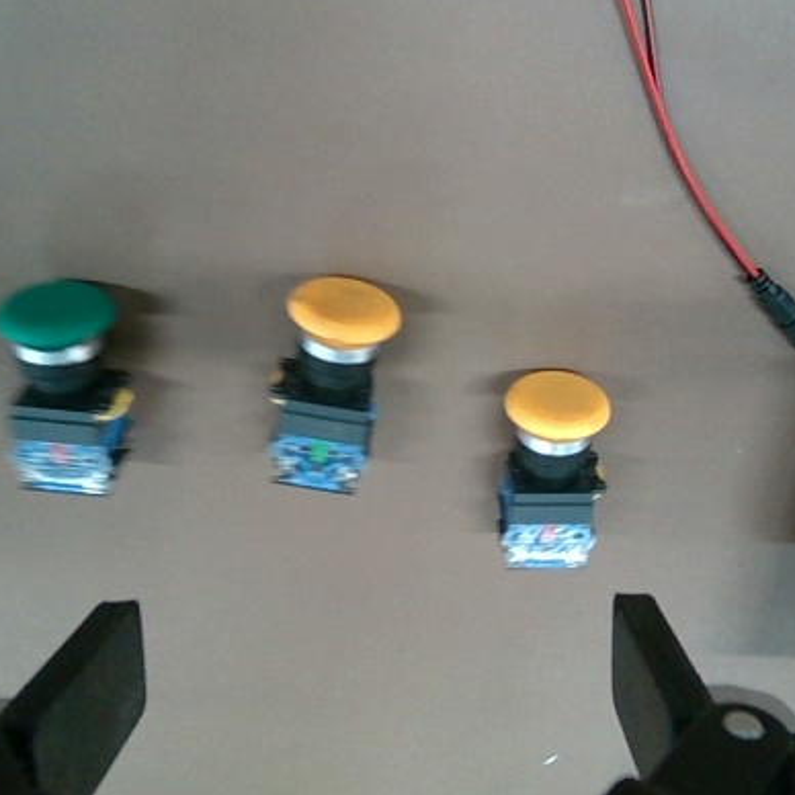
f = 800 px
what's the real distance the green-capped button at x=54, y=314 to the yellow-capped button at x=347, y=314
(Unit: inches)
Answer:
Straight-line distance, the green-capped button at x=54, y=314 to the yellow-capped button at x=347, y=314: 4in.
Give me the depth of the green-capped button at x=54, y=314. (Unit: inches)
Answer:
The camera is separated from the green-capped button at x=54, y=314 by 11in.
